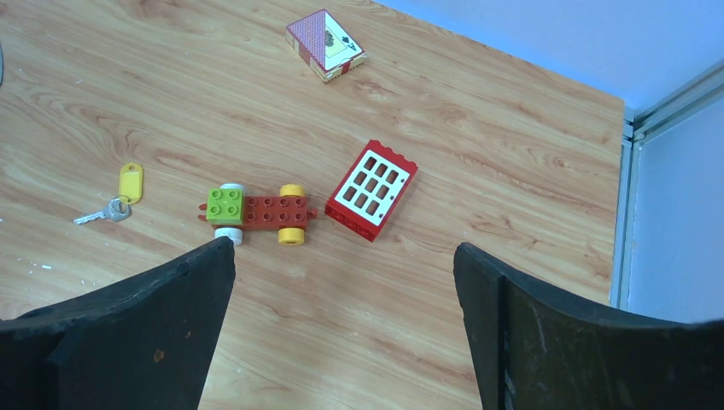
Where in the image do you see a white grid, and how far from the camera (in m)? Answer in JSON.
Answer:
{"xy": [371, 190], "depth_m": 0.402}

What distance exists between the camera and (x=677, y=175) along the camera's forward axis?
47.3 cm

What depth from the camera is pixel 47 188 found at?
380 millimetres

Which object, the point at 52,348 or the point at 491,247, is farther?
the point at 491,247

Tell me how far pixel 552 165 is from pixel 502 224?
0.394 ft

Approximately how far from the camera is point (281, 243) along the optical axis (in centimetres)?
39.3

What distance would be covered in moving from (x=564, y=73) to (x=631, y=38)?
90 mm

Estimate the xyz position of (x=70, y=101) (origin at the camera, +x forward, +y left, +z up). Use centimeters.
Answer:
(41.6, 33.1, 11.7)

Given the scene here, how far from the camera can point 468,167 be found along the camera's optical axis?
1.516 feet

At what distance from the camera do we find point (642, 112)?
1.805ft

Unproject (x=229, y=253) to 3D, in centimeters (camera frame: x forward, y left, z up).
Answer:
(14.1, 5.0, -1.9)

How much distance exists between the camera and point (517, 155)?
0.480 m

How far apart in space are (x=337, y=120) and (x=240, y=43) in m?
0.169

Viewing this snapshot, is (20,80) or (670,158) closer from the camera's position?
(20,80)

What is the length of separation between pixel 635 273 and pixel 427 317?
0.295 meters

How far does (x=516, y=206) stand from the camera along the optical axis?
1.486ft

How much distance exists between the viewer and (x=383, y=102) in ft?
1.570

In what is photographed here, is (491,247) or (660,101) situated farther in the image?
(660,101)
